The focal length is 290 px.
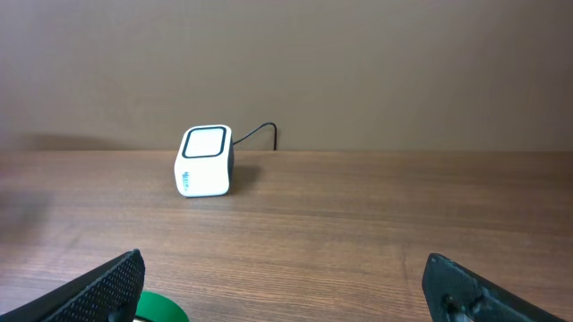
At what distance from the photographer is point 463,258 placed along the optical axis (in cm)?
33.3

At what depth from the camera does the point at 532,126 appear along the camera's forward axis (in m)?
0.543

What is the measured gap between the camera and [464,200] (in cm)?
43.4

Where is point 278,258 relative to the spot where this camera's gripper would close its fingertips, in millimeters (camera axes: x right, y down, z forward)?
(-6, 85, 259)

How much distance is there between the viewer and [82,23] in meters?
0.593

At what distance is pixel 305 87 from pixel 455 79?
27.4 centimetres

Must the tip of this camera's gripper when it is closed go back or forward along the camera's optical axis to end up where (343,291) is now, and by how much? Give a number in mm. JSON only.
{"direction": "forward", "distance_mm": 210}

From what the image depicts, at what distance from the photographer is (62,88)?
2.202ft

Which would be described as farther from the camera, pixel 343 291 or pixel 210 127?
pixel 210 127

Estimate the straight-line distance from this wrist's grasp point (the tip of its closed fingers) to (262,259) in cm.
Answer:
27.3

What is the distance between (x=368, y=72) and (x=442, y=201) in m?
0.266

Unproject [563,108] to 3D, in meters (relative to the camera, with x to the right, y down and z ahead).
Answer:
(0.505, -0.093, 0.520)

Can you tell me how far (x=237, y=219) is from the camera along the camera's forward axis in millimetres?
430

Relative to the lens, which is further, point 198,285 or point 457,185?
point 457,185

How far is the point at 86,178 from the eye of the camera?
59.1 centimetres

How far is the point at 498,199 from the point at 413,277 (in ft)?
0.748

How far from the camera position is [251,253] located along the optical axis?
36.4 centimetres

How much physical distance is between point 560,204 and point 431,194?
168 mm

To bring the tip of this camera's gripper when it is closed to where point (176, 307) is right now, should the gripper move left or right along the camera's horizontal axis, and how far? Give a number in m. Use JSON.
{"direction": "left", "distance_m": 0.088}

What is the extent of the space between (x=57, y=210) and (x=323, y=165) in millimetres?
474

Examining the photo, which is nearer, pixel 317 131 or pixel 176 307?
pixel 176 307

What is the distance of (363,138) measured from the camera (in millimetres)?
607

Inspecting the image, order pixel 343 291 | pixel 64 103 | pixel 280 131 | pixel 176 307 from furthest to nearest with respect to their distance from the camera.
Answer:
1. pixel 64 103
2. pixel 280 131
3. pixel 343 291
4. pixel 176 307

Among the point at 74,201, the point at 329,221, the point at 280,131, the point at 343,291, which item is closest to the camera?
the point at 343,291

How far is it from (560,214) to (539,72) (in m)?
0.260

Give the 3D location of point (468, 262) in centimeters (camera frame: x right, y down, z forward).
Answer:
(21.1, 11.7, 32.8)

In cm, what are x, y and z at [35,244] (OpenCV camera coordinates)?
(-35.2, 12.0, 40.8)
